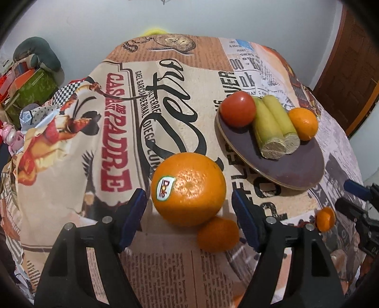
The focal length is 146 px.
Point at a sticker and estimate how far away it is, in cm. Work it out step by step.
Position in the image: (165, 188)
Edges: (159, 201), (168, 176)
Span in the image = sqrt((168 - 159)^2 + (201 - 176)^2) = 27 px
Actual span: about 2.0 cm
Depth = focal length * actual span / span in the image = 146 * 2.0 / 27 = 10.8 cm
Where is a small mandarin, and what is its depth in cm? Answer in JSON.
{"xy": [218, 233], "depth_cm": 10.1}
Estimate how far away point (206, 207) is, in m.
0.10
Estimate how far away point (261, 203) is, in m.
0.14
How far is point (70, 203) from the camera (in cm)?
12.2
